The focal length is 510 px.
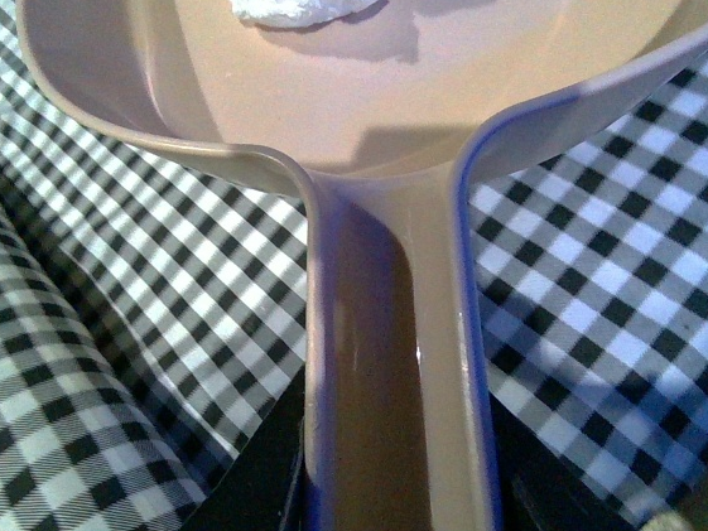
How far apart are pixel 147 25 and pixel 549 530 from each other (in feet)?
0.703

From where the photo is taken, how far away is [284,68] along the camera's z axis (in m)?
0.183

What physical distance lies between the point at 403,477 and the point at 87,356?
0.184 metres

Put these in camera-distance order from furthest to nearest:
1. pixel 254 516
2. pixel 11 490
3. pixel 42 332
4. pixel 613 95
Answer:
pixel 42 332 > pixel 11 490 > pixel 613 95 > pixel 254 516

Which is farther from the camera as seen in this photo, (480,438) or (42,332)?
(42,332)

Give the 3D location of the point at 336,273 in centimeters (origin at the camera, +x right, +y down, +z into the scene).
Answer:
(-0.3, 0.1, 9.2)

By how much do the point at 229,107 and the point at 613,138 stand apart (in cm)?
16.3

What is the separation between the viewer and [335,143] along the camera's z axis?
0.171 m

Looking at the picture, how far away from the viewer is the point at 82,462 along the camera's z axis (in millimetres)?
171

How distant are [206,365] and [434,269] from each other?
0.178m

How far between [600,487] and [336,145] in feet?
0.506

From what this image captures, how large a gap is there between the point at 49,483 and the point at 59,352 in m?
0.061

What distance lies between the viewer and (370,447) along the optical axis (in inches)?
3.27

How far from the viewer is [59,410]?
0.603ft

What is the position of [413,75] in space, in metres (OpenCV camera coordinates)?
(0.020, -0.065, 0.173)

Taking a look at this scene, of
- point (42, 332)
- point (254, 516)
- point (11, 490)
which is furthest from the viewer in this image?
point (42, 332)

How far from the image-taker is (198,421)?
22.9 centimetres

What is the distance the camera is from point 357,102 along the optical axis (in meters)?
0.174

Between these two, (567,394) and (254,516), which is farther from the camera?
(567,394)

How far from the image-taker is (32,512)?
0.158 m

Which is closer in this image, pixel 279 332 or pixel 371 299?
pixel 371 299

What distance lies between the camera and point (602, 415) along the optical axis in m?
0.189

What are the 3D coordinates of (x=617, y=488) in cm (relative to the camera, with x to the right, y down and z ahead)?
(9.5, 8.1, 18.1)
